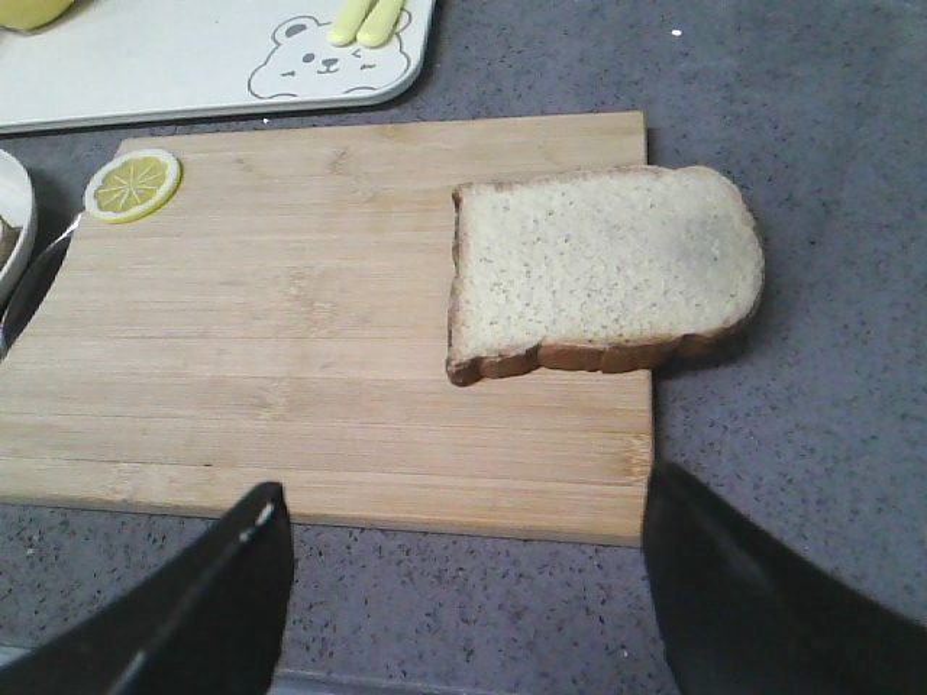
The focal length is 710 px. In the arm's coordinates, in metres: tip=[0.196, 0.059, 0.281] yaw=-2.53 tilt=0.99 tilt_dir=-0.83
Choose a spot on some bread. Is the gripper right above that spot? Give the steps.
Bread: pixel (616, 268)
Where the gripper would land: (568, 689)
Gap right in the picture ≈ 0.039 m
Gap up in the picture ≈ 0.166 m
Picture right, in the arm's axes = (cos(yaw), sin(yaw)) = (cos(-2.53), sin(-2.53)) = (-0.819, -0.574)
Picture up, in the arm's axes = (-sin(yaw), cos(yaw)) = (0.574, -0.819)
Move = gap right · picture right + gap up · picture up = 0.039 · (-0.819, -0.574) + 0.166 · (0.574, -0.819) = (0.063, -0.158) m
Goal = tip + move = (0.196, 0.059) + (0.063, -0.158) = (0.259, -0.099) m
Distance to move = √(0.063² + (-0.158)²) = 0.170 m
Lined up (within 0.02 m)? 0.170 ≥ 0.02, so no
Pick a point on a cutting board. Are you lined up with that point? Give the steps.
Cutting board: pixel (242, 336)
Where the gripper would land: (568, 689)
Gap right in the picture ≈ -0.145 m
Gap up in the picture ≈ 0.163 m
Picture right, in the arm's axes = (cos(yaw), sin(yaw)) = (cos(-2.53), sin(-2.53)) = (-0.819, -0.574)
Picture up, in the arm's axes = (-sin(yaw), cos(yaw)) = (0.574, -0.819)
Move = gap right · picture right + gap up · picture up = -0.145 · (-0.819, -0.574) + 0.163 · (0.574, -0.819) = (0.212, -0.050) m
Goal = tip + move = (0.196, 0.059) + (0.212, -0.050) = (0.408, 0.009) m
Distance to move = √(0.212² + (-0.050)²) = 0.218 m
Lined up (within 0.02 m)? 0.218 ≥ 0.02, so no
